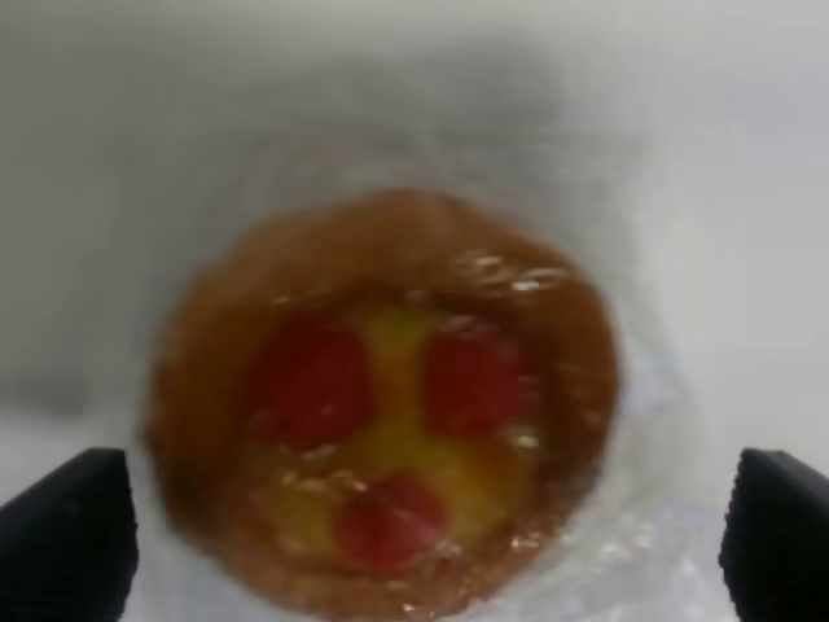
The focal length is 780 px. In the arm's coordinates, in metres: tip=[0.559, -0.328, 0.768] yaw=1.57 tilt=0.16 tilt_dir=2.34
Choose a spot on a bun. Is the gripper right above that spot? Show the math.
Bun: pixel (390, 403)
Spot straight below the gripper: (440, 511)
Gap right in the image ≈ -0.008 m
Gap up in the image ≈ 0.018 m
Image right, in the arm's axes = (cos(yaw), sin(yaw)) = (cos(1.57), sin(1.57)) = (0.001, 1.000)
Image up, in the arm's axes = (-sin(yaw), cos(yaw)) = (-1.000, 0.001)
Move = gap right × image right + gap up × image up = -0.008 × (0.001, 1.000) + 0.018 × (-1.000, 0.001) = (-0.018, -0.008) m
Target = tip + move = (0.559, -0.328) + (-0.018, -0.008) = (0.541, -0.336) m
Length of the move = √((-0.018)² + (-0.008)²) = 0.01970 m
Lined up (within 0.02 m)? 0.01970 < 0.02, so yes
